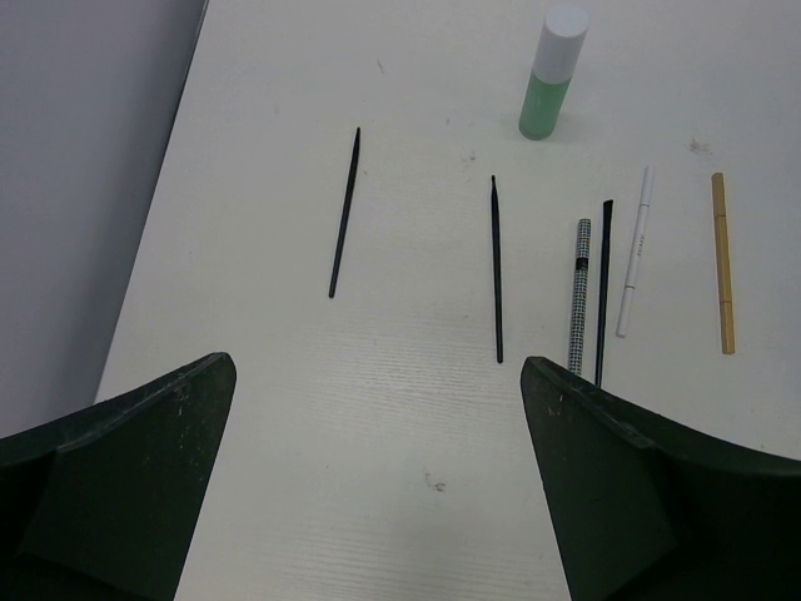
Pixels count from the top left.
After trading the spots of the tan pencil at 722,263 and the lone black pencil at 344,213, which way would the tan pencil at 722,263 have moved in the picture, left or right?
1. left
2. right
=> 1
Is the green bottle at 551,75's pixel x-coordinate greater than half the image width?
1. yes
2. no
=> 1
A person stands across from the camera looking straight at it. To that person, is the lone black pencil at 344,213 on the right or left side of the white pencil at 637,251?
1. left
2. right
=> 2
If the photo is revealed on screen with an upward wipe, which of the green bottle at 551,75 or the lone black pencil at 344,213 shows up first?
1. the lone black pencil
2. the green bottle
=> 1
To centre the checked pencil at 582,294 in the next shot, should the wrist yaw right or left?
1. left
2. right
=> 2
